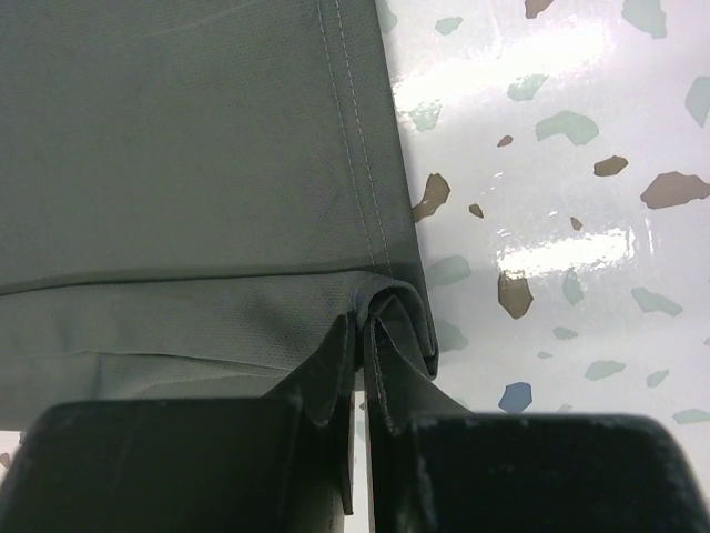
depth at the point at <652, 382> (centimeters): 16.4
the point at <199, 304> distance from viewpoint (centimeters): 18.3
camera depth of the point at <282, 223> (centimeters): 16.7
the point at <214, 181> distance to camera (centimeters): 16.7
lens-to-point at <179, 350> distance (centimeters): 19.1
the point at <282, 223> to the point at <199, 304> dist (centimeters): 5.3
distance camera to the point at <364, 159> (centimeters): 15.4
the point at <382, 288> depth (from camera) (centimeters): 15.8
